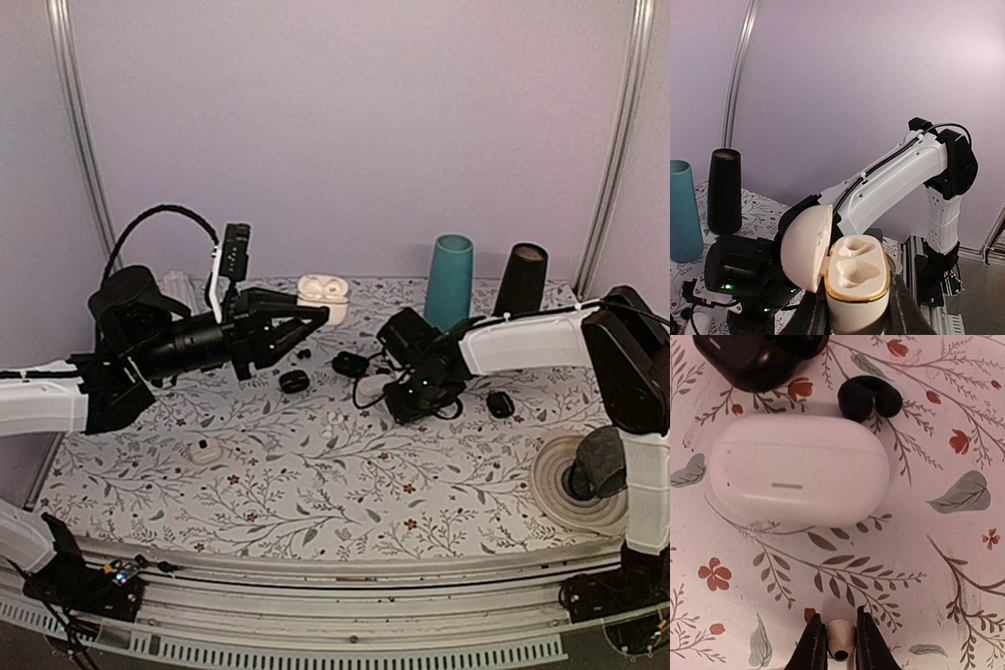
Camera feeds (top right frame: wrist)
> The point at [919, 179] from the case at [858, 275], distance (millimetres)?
Best guess: 251 mm.
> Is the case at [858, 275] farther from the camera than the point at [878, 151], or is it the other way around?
The point at [878, 151], it's more distant.
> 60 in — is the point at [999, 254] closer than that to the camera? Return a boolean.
true
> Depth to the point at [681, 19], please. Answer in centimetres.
Its depth is about 45.2 cm.
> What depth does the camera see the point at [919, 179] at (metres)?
It's about 0.301 m away.
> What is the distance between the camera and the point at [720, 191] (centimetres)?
The camera is 52.2 cm from the point at [720, 191].
